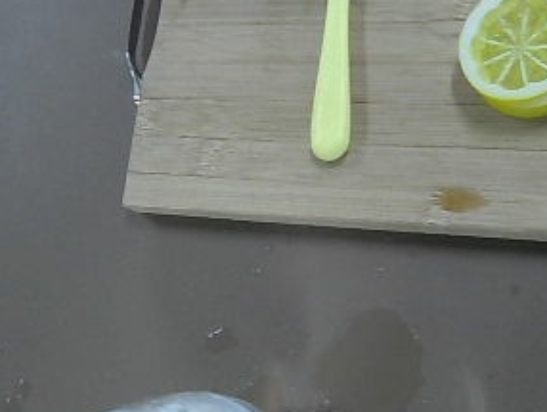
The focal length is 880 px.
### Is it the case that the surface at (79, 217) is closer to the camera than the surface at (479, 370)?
no

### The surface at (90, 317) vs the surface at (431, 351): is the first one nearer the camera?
no

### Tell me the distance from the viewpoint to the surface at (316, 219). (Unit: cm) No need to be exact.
46 centimetres

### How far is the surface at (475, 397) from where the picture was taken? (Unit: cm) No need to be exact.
43 centimetres

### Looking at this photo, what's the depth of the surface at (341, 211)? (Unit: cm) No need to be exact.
46 centimetres

